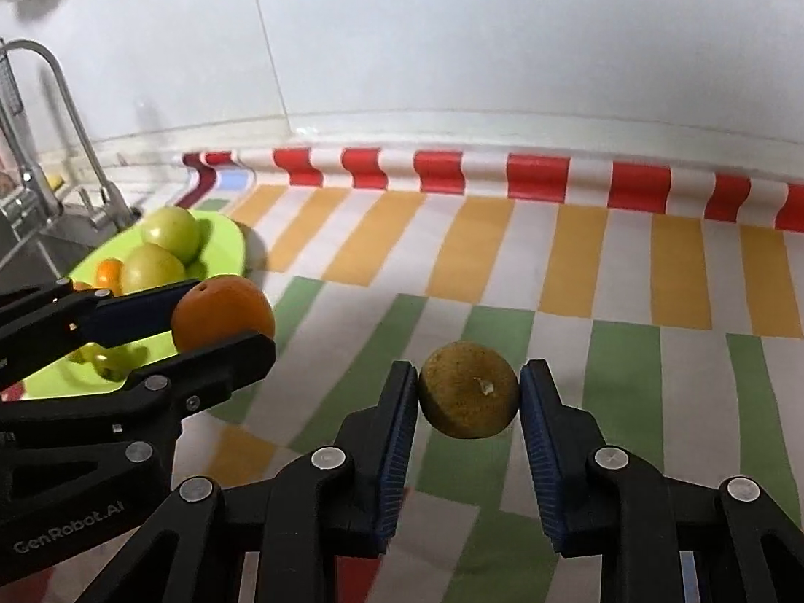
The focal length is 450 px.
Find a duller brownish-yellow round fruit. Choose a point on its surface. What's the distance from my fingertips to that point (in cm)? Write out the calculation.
Where the fingertips would meet: pixel (471, 376), depth ≈ 12.9 cm
Duller brownish-yellow round fruit: pixel (467, 390), depth ≈ 11.2 cm
Ahead = object depth - fingertip depth = 11.2 - 12.9 = -1.7 cm
Right of the fingertips ≈ -0.1 cm
Down from the fingertips ≈ -0.1 cm
Straight-line distance = sqrt(ahead^2 + right^2 + down^2) = sqrt((-1.7)^2 + (-0.1)^2 + (-0.1)^2) = 1.7 cm
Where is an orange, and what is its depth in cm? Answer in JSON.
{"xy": [228, 305], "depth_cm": 13.9}
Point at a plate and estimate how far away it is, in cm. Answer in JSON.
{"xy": [224, 249], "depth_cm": 29.7}
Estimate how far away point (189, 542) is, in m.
0.050
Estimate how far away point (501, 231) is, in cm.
31.0
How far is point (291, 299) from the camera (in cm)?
27.5
